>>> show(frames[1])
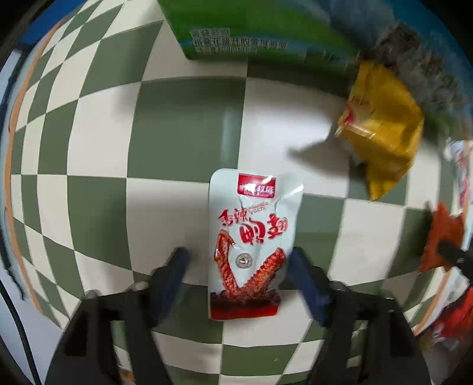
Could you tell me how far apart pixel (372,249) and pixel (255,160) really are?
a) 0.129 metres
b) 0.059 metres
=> a
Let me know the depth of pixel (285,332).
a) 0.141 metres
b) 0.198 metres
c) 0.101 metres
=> a
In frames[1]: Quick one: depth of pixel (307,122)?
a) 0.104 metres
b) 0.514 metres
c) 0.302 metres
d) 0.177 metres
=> a
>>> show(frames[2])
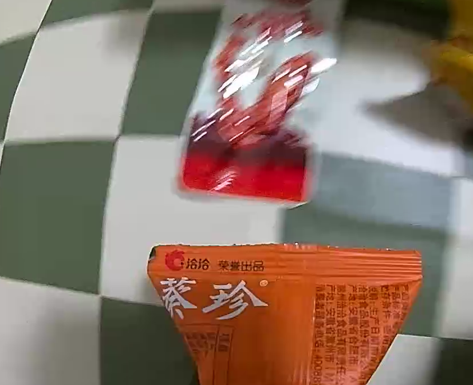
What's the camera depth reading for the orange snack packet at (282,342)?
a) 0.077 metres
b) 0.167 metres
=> a
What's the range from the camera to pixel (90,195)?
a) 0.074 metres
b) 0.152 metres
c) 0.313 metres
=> b
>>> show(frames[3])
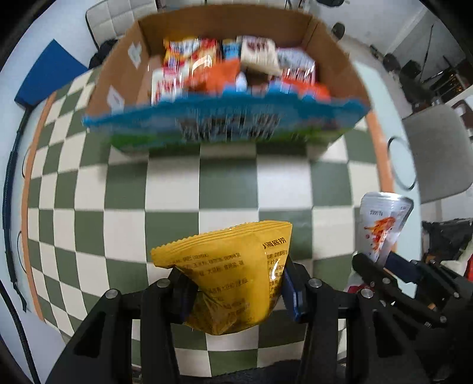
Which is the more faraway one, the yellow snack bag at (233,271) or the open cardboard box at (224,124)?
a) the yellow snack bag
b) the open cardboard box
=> b
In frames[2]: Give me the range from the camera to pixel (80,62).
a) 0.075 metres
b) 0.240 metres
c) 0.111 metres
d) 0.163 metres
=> d
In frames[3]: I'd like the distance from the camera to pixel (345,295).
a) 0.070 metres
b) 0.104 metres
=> a
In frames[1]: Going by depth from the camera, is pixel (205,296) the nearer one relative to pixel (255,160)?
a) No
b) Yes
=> a
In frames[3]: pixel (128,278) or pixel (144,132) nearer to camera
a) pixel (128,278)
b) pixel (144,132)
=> b
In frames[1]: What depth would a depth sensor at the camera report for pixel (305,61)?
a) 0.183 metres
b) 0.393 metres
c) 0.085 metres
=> c
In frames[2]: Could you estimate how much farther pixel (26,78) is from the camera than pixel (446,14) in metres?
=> 0.031 metres.
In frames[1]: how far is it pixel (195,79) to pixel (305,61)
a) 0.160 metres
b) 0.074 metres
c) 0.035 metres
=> b
